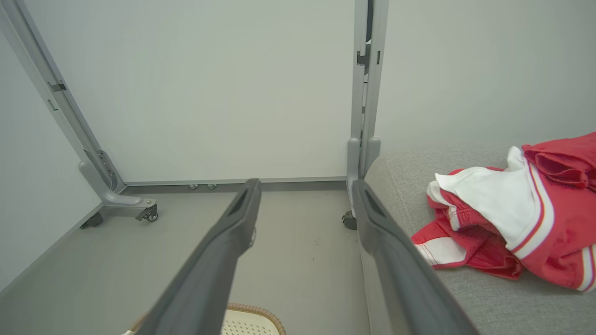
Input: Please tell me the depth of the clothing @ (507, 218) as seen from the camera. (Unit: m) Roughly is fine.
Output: 0.21
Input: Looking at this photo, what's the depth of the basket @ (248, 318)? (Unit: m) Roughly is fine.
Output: 0.42
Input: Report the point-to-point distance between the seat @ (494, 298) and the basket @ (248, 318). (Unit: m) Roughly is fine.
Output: 0.39
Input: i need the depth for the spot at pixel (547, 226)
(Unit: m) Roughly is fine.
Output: 0.20
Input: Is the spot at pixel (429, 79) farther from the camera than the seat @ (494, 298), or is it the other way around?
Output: spot at pixel (429, 79)
